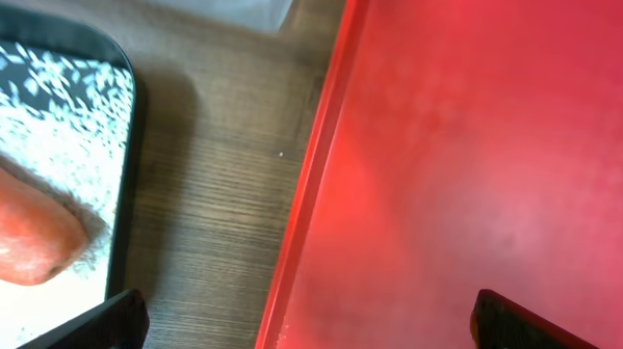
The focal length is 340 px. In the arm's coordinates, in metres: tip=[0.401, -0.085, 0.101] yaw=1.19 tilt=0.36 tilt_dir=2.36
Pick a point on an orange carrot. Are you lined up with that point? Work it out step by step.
Orange carrot: at (21, 234)
Going straight down, the gripper lands at: (284, 222)
Offset right in the image ≈ -0.118 m
Offset up in the image ≈ 0.006 m (measured parallel to the ground, though from here the point appears below the landing spot)
Image right, in the arm's axes = (cos(yaw), sin(yaw)) = (cos(1.19), sin(1.19)) = (0.372, 0.928)
Image up, in the arm's axes = (-sin(yaw), cos(yaw)) = (-0.928, 0.372)
Move = offset right * image right + offset up * image up = -0.118 * (0.372, 0.928) + 0.006 * (-0.928, 0.372) = (-0.049, -0.107) m
Goal = tip + move = (0.401, -0.085) + (-0.049, -0.107) = (0.352, -0.192) m
Distance to move = sqrt((-0.049)^2 + (-0.107)^2) = 0.118 m
Lined up (within 0.02 m)? 0.118 >= 0.02, so no
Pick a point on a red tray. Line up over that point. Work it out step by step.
Red tray: at (478, 156)
Going straight down, the gripper lands at: (284, 222)
Offset right in the image ≈ 0.123 m
Offset up in the image ≈ 0.040 m
Image right, in the arm's axes = (cos(yaw), sin(yaw)) = (cos(1.19), sin(1.19)) = (0.372, 0.928)
Image up, in the arm's axes = (-sin(yaw), cos(yaw)) = (-0.928, 0.372)
Move = offset right * image right + offset up * image up = 0.123 * (0.372, 0.928) + 0.040 * (-0.928, 0.372) = (0.009, 0.129) m
Goal = tip + move = (0.401, -0.085) + (0.009, 0.129) = (0.410, 0.044) m
Distance to move = sqrt(0.009^2 + 0.129^2) = 0.129 m
Already lined up (within 0.02 m)? 0.129 >= 0.02, so no
